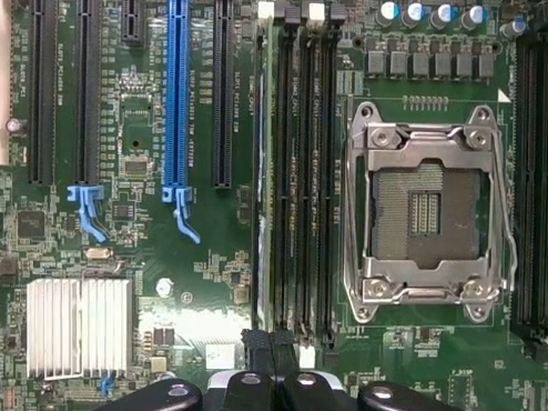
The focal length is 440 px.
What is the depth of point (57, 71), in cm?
20.1
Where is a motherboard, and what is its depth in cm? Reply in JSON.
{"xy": [220, 123], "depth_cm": 20.1}
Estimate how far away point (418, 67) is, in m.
0.202
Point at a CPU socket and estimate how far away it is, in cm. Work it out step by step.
Location: (427, 234)
Edges: (429, 123), (429, 303)
Size in pixels = 303 - 123 = 180 px
Physical size ≈ 8.4 cm
Depth = focal length · physical size / size in pixels = 440 · 8.4 / 180 = 20.5 cm
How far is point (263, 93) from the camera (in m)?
0.201
